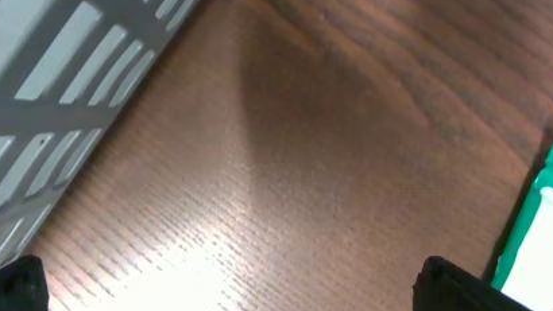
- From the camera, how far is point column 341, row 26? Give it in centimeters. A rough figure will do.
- Approximately 21 cm.
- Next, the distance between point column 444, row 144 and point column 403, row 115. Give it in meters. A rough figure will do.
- Approximately 0.02 m.
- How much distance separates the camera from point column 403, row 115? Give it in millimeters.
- Approximately 213 mm.
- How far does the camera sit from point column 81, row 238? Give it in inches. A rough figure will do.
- Approximately 8 in.
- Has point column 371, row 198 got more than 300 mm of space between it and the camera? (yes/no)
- No.
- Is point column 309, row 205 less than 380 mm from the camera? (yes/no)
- Yes.
